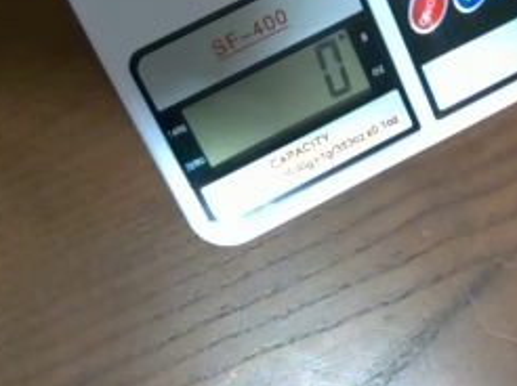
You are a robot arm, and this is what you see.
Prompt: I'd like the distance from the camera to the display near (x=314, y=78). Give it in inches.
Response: 7.6 inches.

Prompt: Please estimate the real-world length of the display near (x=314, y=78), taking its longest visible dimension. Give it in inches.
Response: 2.0 inches.

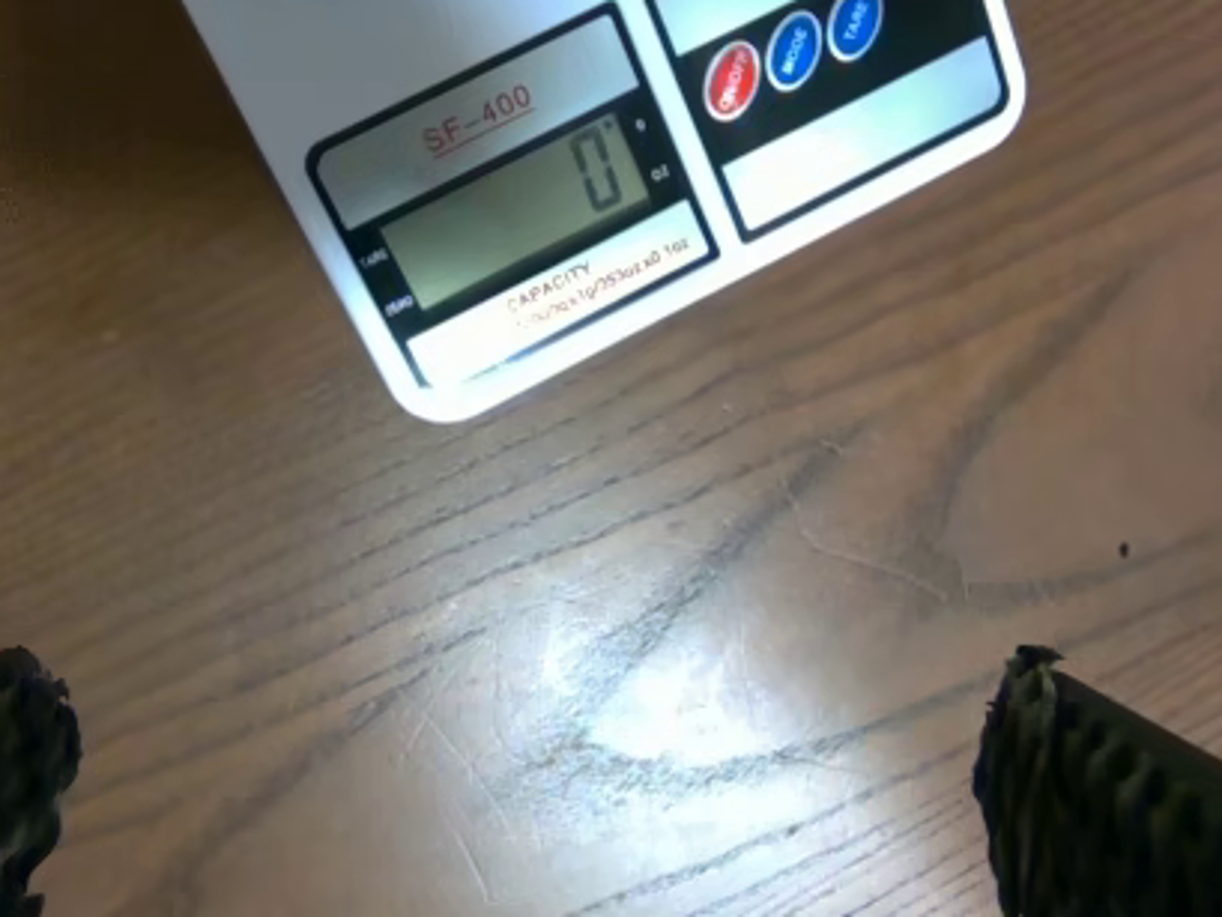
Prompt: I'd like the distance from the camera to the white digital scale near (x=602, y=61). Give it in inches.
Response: 7.4 inches.

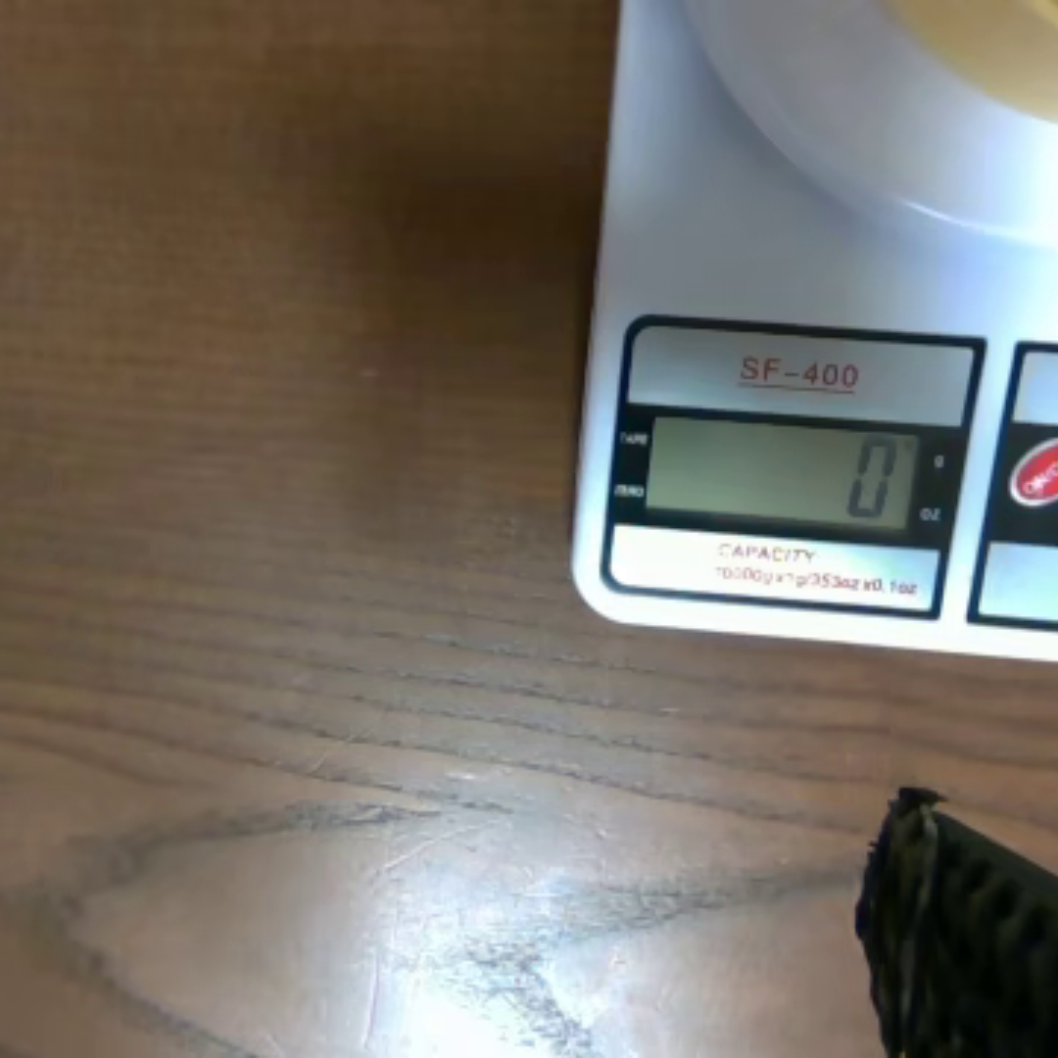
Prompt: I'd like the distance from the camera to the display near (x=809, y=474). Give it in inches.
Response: 7.4 inches.

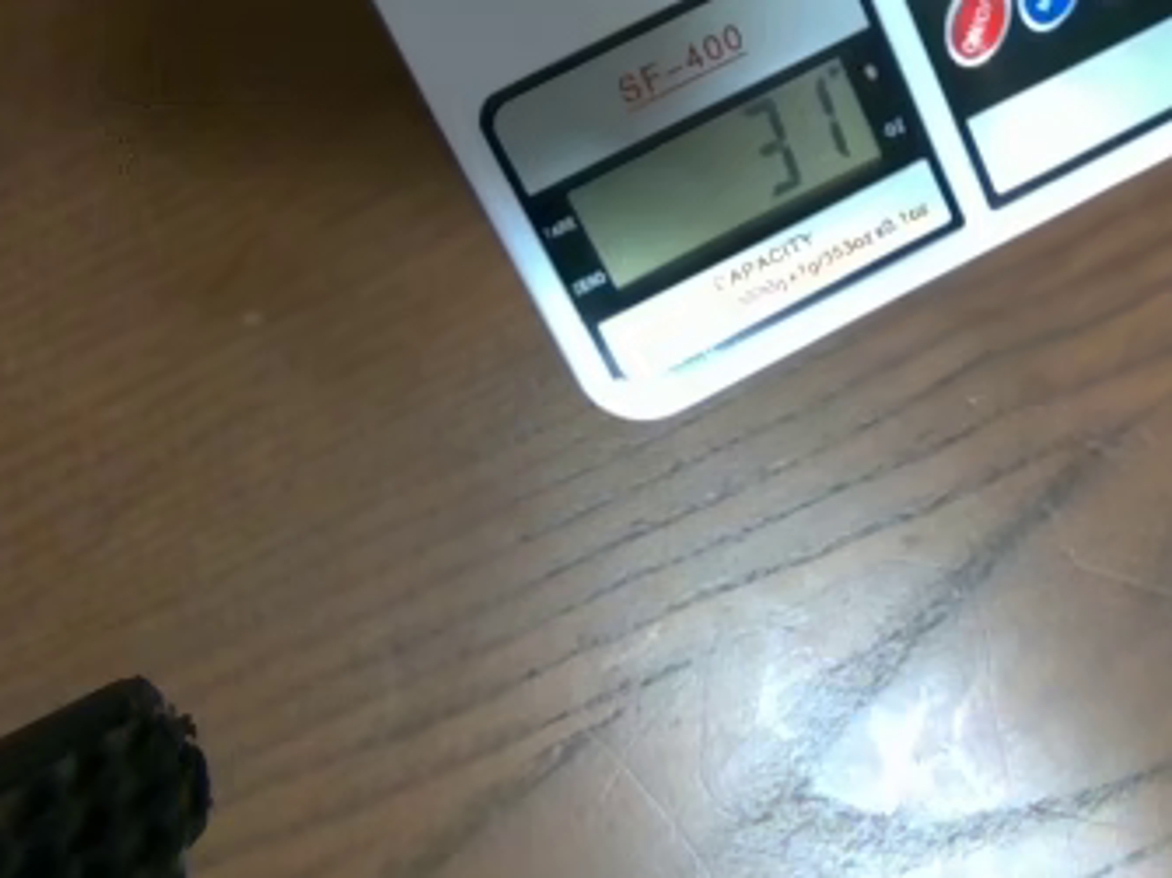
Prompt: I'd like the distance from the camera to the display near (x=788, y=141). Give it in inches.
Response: 7.6 inches.

